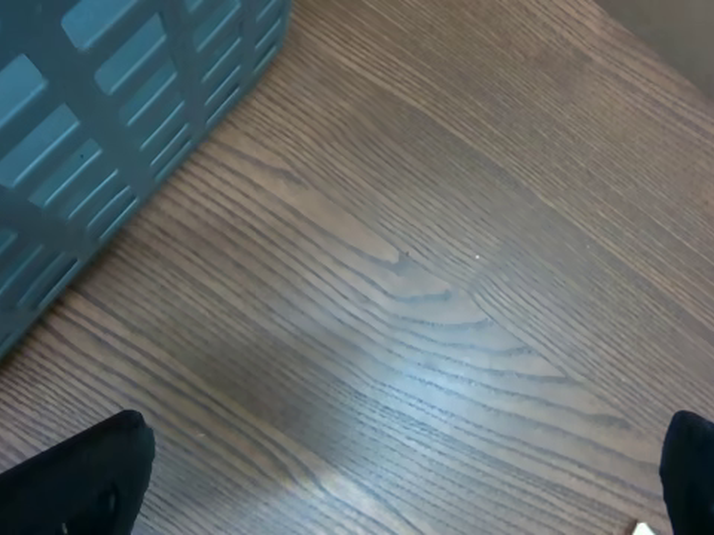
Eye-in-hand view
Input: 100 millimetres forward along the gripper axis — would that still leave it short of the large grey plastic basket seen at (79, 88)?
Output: no
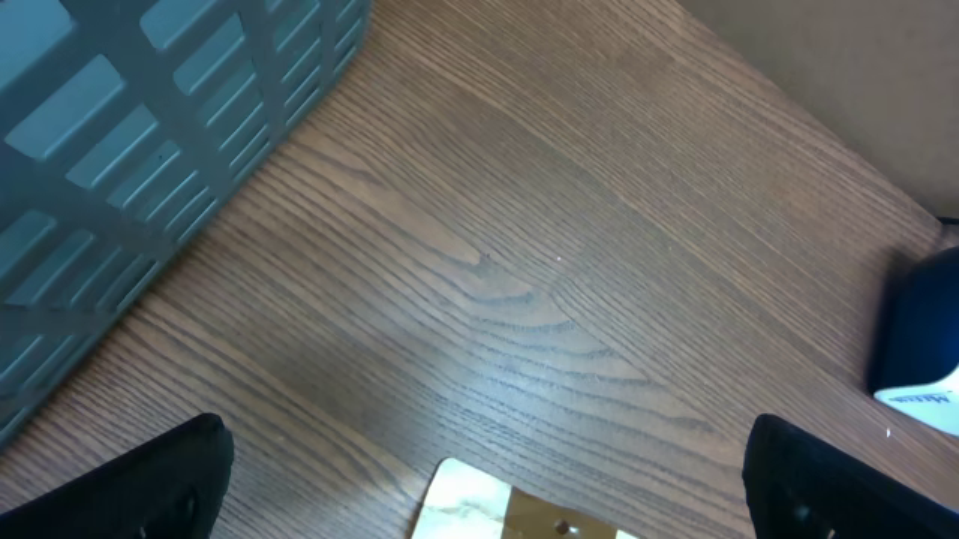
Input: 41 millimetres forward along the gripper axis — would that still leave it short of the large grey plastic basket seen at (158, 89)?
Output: yes
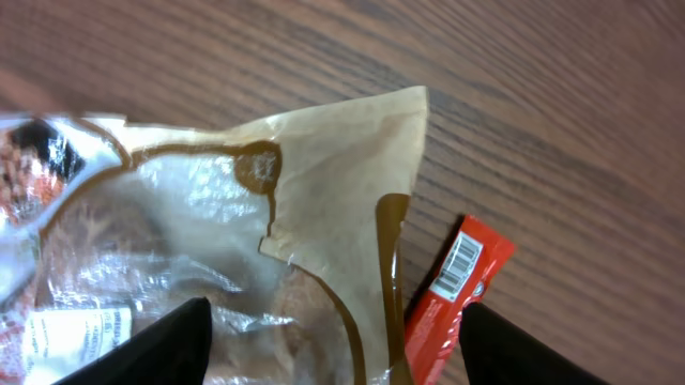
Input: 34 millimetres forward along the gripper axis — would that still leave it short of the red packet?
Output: yes
